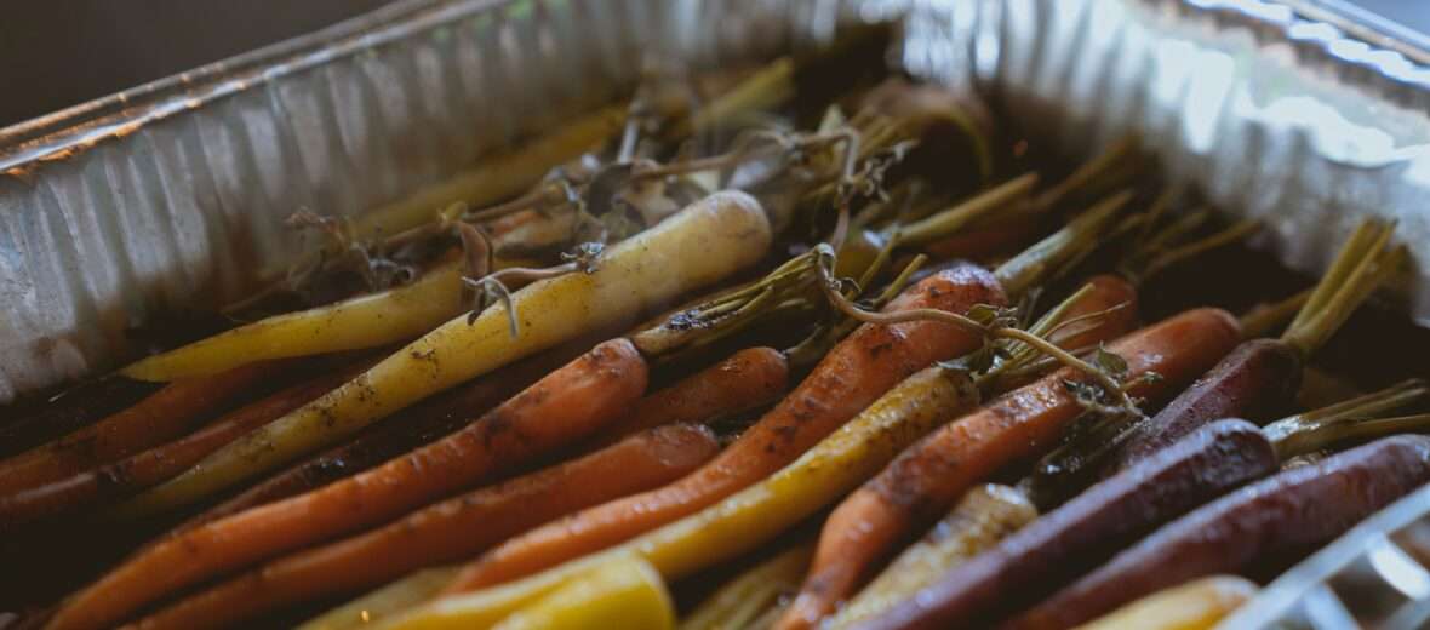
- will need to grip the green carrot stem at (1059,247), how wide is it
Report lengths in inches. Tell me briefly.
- Roughly 0.3 inches.
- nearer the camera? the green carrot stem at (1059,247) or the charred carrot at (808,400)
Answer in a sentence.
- The charred carrot is the nearer one.
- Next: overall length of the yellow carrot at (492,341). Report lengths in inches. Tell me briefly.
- Around 6.3 inches, longest side.
